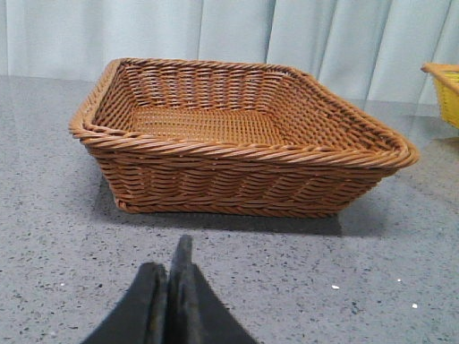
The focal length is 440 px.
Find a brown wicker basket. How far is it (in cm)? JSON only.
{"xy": [235, 134], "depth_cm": 49.0}
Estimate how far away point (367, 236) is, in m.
0.32
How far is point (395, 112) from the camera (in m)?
0.70
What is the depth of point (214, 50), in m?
0.73
